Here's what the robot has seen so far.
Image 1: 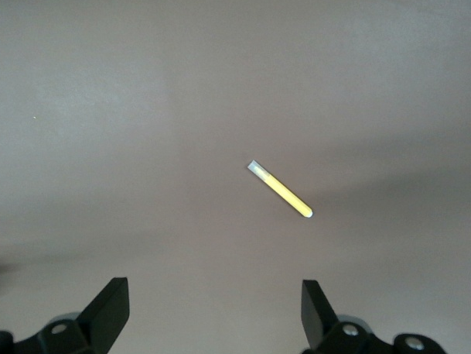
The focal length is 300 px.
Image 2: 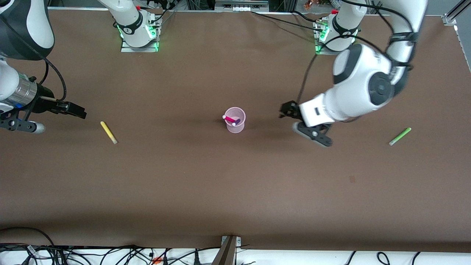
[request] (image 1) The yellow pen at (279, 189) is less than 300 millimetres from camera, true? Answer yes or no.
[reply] no
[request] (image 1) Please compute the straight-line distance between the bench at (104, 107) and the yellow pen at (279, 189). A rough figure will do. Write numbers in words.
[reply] three hundred seven millimetres
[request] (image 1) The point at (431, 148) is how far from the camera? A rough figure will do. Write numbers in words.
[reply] four hundred seventy-seven millimetres
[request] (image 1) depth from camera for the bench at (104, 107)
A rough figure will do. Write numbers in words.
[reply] four hundred seventy millimetres
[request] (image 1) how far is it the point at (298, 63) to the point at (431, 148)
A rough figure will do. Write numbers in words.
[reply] two hundred fifty-seven millimetres
